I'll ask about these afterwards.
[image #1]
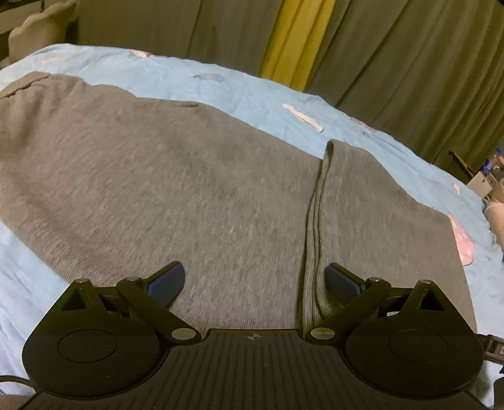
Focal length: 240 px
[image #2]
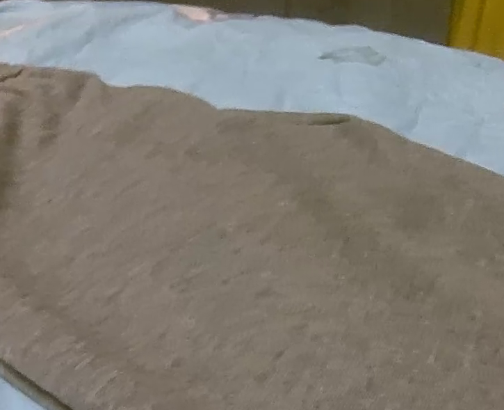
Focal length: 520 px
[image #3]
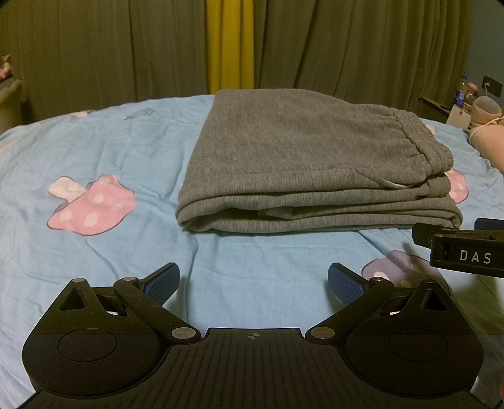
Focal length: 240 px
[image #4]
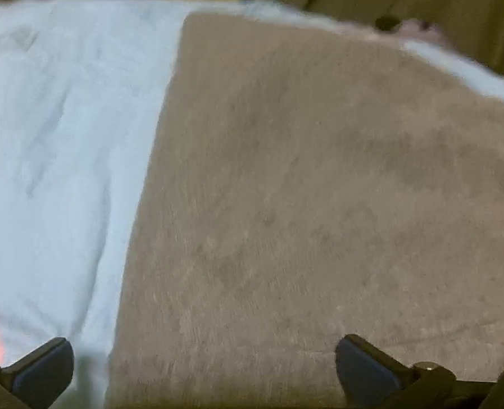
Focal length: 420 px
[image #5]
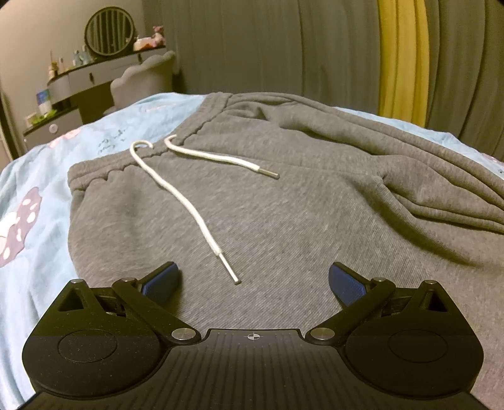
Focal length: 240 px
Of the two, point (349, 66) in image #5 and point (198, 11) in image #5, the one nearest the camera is point (349, 66) in image #5.
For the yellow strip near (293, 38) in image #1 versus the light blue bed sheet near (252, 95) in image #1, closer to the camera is the light blue bed sheet.
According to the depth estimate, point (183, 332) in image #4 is 144 millimeters from the camera.
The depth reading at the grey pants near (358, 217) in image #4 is 185 millimeters.
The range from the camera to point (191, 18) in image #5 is 1143 millimeters.
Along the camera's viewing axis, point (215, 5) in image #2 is 1352 millimeters out.
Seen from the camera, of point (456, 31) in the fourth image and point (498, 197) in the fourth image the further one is point (456, 31) in the fourth image.
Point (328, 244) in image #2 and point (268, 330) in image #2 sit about 56 millimeters from each other.
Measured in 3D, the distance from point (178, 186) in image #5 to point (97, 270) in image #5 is 113 millimeters.
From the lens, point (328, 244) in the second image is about 233 millimeters away.
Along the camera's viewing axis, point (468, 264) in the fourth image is 178 millimeters out.
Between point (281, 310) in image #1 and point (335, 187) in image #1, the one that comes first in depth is point (281, 310) in image #1.
